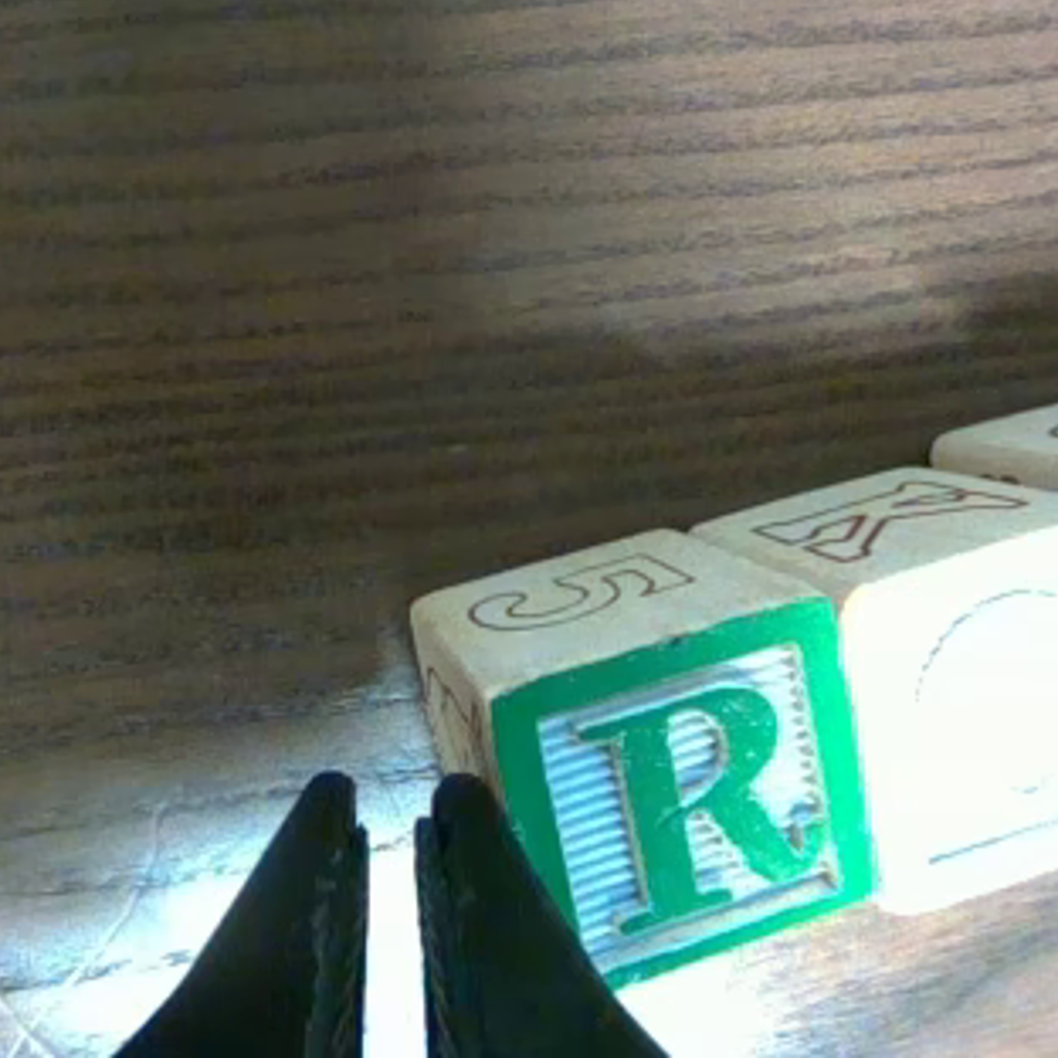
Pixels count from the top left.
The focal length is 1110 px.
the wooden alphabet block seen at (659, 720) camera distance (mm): 86
